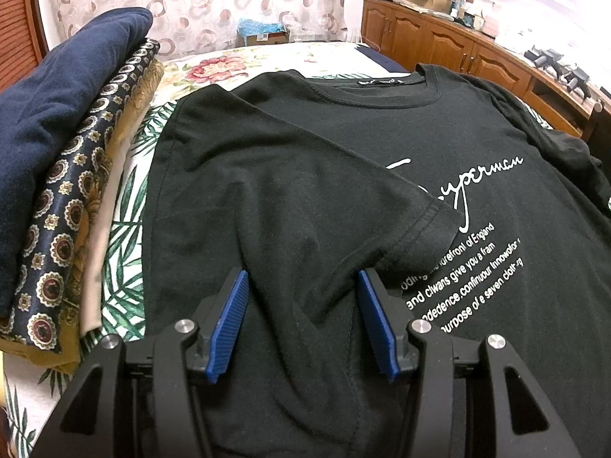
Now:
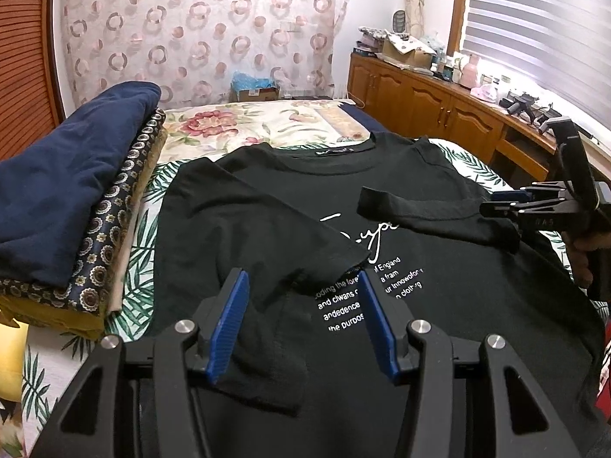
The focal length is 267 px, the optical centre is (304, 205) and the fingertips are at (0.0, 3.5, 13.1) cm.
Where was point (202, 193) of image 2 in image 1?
[210, 134]
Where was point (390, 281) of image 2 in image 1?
[488, 258]
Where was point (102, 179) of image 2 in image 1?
[56, 127]
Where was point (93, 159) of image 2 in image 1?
[43, 101]
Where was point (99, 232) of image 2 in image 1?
[47, 214]
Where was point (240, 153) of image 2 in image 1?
[261, 81]
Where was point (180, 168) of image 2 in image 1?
[178, 103]
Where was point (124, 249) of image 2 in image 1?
[98, 230]
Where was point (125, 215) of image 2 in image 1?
[93, 178]
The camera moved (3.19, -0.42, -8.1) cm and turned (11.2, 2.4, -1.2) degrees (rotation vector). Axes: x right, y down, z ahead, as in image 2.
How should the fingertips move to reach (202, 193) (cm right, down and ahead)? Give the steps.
Match in image 1: (210, 134)
Lens distortion: small
With the camera's turn undone = (210, 134) rotated by (-11.2, -2.4, 1.2) degrees = (201, 185)
Shift in y = 185 - 193 = -8 px, too small to triangulate
Depth ≈ 25.6 cm
Right of the camera ≈ -10.3 cm
Down from the camera ≈ -1.2 cm
Offset = (right, down, depth) - fingertips = (-10.3, -1.2, 25.6) - (0.0, 3.5, 13.1) = (-10.3, -4.7, 12.5) cm
Between the fingers? no
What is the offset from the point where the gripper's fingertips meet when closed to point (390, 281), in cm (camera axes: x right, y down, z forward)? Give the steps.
Match in image 1: (488, 258)
Lens distortion: too large to triangulate
Depth ≈ 20.5 cm
Right of the camera ≈ 7.0 cm
Down from the camera ≈ 6.3 cm
Offset = (right, down, depth) - fingertips = (7.0, 6.3, 20.5) - (0.0, 3.5, 13.1) = (7.0, 2.8, 7.4) cm
Between the fingers? no
